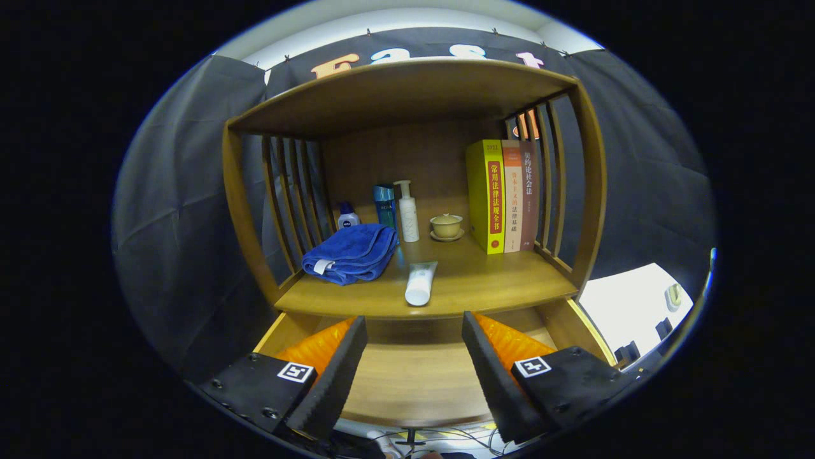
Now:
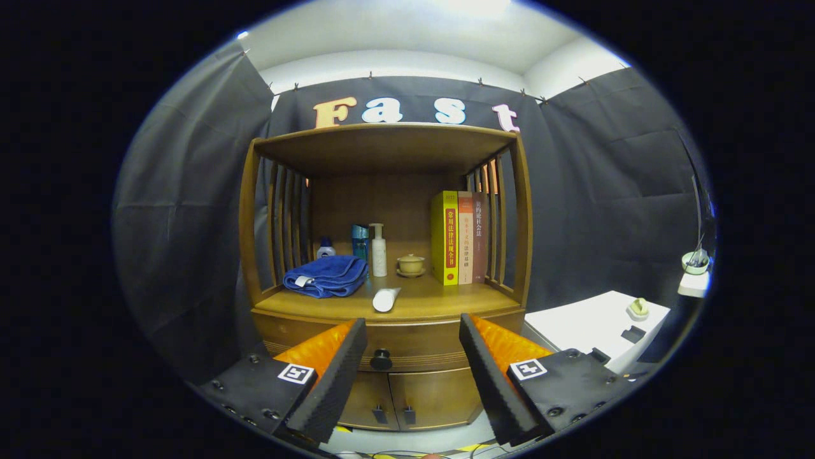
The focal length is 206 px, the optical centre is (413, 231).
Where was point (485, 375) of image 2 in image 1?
on the gripper
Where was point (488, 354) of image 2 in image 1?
on the gripper
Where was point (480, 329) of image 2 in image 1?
on the gripper
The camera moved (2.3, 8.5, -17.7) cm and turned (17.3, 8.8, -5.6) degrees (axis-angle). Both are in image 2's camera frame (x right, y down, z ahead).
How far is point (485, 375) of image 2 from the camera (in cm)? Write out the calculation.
Match in image 1: it moves with the camera, so can't triangulate
Depth by eye ~ 6.9 cm
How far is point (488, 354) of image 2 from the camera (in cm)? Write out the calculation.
Match in image 1: it moves with the camera, so can't triangulate
Depth by eye ~ 8.3 cm
